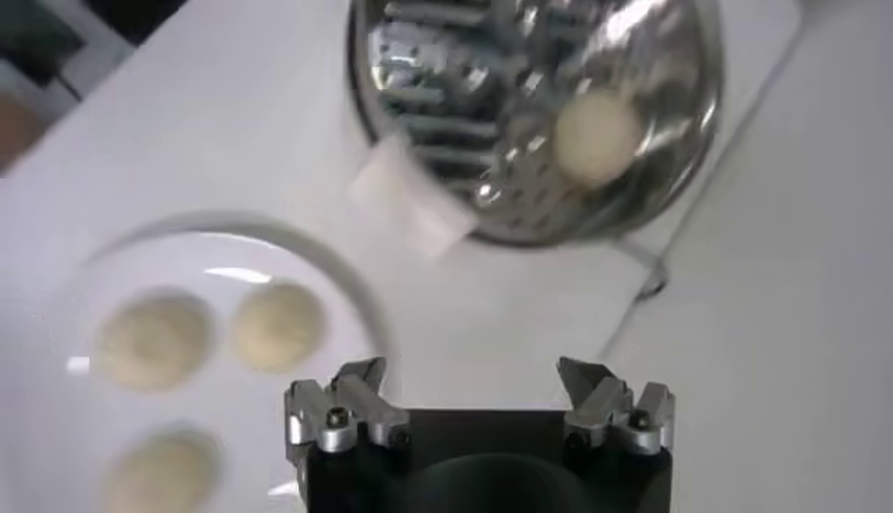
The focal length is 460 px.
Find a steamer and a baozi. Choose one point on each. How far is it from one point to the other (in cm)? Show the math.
Steamer: pixel (447, 127), depth ≈ 36.8 cm
Baozi: pixel (600, 135), depth ≈ 37.2 cm
Difference in the image plane ≈ 12.4 cm
Depth difference = 37.2 - 36.8 = 0.4 cm
Distance = √(difference in the image plane² + depth difference²) = √(12.4² + 0.4²) = 12.4 cm
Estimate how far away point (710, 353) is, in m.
0.624
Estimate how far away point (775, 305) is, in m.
0.663
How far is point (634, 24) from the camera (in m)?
0.417
